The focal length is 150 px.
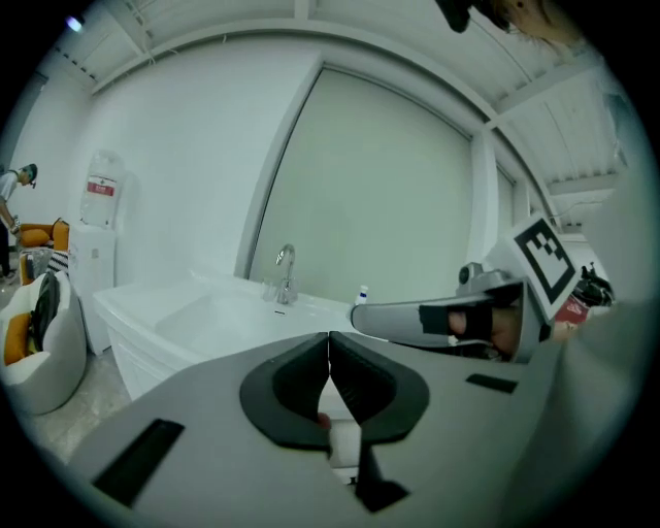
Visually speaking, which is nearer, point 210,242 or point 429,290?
point 210,242

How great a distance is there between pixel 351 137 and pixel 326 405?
126.7 cm

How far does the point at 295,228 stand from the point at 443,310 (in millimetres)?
833

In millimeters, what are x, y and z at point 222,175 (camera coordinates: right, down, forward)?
(-530, -427, 627)

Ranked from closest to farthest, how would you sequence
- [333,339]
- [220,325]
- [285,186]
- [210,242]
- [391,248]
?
1. [333,339]
2. [220,325]
3. [210,242]
4. [285,186]
5. [391,248]

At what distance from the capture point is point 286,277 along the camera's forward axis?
631mm

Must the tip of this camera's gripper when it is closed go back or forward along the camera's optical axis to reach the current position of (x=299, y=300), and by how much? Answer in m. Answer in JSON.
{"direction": "forward", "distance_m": 0.604}

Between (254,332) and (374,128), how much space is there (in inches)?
55.00

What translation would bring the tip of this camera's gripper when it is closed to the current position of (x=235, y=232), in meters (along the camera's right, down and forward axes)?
(-0.446, -0.190, 0.553)

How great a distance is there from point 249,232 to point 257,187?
0.23 metres

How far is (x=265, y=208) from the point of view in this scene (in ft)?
2.68

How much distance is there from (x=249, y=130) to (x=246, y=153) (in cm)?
14.8

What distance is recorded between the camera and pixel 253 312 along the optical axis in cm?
56.9

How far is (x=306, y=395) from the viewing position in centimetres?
7.7

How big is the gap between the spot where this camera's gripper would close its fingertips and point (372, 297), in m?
0.90

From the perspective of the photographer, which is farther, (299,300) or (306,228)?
(306,228)

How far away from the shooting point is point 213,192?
24.77 inches

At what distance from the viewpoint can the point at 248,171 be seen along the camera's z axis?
64.6cm

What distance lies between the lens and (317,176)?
846 millimetres

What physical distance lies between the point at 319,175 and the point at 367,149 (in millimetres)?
392

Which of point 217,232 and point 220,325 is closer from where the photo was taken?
point 220,325

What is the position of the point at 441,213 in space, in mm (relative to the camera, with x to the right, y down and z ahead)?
(856, -360, 998)

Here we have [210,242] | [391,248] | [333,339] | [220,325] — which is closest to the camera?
[333,339]

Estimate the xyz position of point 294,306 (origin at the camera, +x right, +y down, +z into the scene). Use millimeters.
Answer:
(-152, 202, 666)

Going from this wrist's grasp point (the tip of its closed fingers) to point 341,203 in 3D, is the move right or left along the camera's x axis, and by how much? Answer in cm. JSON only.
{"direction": "right", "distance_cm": 6.9}

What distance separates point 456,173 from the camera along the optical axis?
3.305 feet

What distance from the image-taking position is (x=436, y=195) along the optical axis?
0.98m
